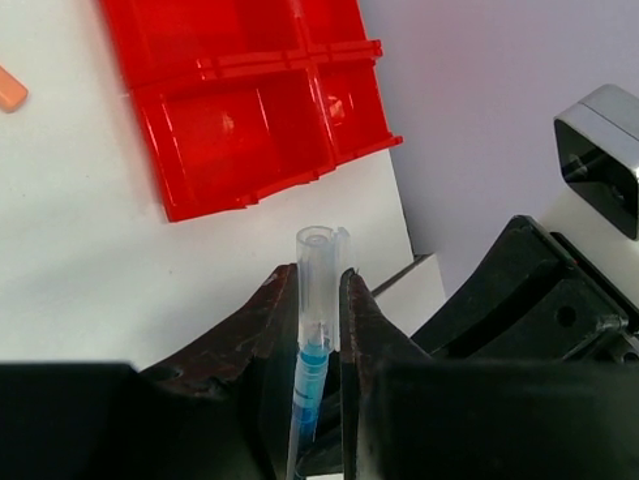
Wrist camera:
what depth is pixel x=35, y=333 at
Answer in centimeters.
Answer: It's about 40.0 centimeters away.
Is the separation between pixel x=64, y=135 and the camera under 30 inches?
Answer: Yes
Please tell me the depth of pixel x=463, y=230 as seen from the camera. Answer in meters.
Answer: 0.788 meters.
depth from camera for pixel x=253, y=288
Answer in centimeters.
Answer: Estimated at 56.1 centimeters.
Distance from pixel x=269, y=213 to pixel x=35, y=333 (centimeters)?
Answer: Around 26.3 centimeters, point to point.
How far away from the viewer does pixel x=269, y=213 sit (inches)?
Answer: Estimated at 22.9 inches.
